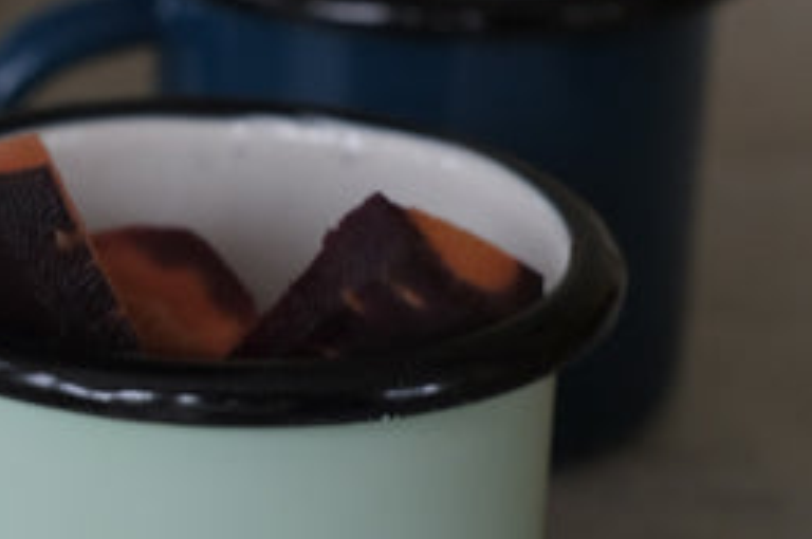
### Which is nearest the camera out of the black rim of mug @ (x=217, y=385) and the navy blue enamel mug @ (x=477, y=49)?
black rim of mug

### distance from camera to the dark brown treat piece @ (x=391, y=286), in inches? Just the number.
21.2

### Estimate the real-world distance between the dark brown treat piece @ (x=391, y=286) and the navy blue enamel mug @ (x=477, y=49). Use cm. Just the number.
10.1

